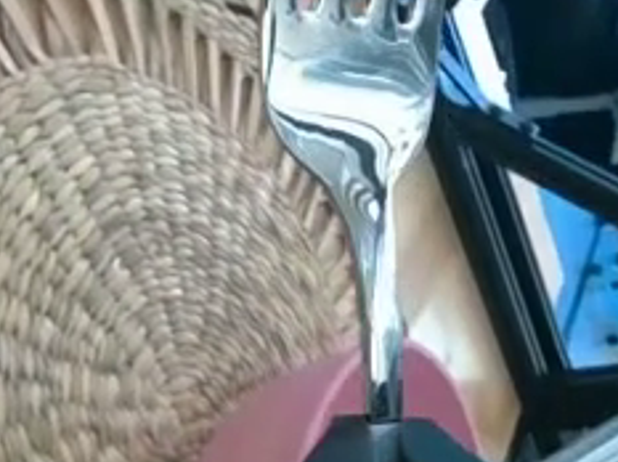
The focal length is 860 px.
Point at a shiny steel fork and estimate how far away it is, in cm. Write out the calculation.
Position in the image: (362, 51)
Edge pixels: (267, 100), (427, 121)
Size in pixels = √((427 − 267)² + (121 − 100)²) = 161 px
Physical size ≈ 2.3 cm
Depth = focal length × physical size ÷ size in pixels = 860 × 2.3 ÷ 161 = 12.3 cm
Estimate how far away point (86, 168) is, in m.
0.29
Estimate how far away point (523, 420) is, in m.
0.64
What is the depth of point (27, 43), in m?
0.28
